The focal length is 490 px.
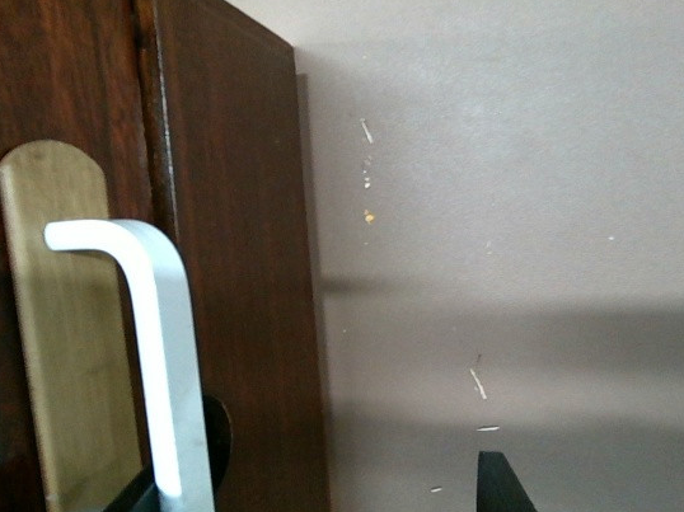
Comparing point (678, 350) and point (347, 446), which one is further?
point (347, 446)

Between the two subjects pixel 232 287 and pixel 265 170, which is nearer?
pixel 232 287

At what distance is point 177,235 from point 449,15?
166 mm

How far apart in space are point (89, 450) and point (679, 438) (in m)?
0.241

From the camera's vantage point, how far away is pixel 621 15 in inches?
8.28

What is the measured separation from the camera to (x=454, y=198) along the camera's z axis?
244 millimetres

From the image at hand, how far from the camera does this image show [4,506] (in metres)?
0.115

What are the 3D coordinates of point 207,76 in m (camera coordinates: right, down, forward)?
(-0.050, -0.067, 0.190)

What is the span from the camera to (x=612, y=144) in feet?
0.707

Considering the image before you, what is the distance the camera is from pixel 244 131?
21.1 centimetres

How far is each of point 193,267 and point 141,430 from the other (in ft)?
0.185

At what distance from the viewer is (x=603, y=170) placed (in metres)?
0.218

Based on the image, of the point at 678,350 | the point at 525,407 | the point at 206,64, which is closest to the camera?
the point at 206,64

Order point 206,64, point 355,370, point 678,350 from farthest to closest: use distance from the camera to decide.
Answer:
1. point 355,370
2. point 678,350
3. point 206,64

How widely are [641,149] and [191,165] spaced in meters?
0.189

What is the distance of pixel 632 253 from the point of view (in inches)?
8.51

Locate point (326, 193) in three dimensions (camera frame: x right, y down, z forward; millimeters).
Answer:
(-8, -33, 269)

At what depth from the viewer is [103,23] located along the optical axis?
15.1 cm

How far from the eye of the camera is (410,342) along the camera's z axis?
25.9 cm

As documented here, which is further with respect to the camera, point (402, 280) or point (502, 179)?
point (402, 280)

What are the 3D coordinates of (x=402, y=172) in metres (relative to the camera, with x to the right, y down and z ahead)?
(0.031, -0.043, 0.252)

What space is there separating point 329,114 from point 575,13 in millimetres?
124

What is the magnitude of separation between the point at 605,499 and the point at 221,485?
0.184 m
